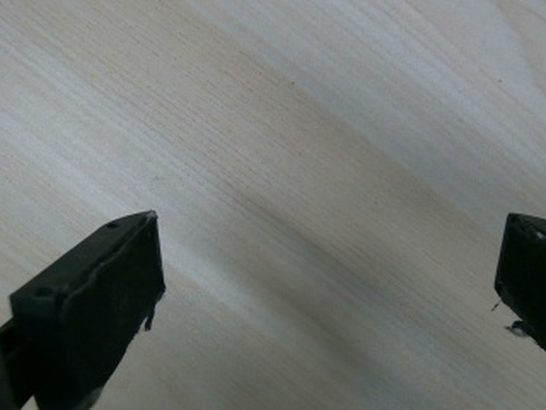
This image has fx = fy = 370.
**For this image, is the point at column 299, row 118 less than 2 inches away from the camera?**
No.

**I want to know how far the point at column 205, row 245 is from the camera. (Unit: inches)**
Around 5.5 inches.

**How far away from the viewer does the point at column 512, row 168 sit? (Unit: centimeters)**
Around 12.9 centimeters.

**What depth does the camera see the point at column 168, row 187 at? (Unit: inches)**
Around 5.5 inches.

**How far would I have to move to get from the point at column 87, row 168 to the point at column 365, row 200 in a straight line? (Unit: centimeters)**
Around 10.3 centimeters.

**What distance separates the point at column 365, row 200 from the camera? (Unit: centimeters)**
Around 13.3 centimeters.

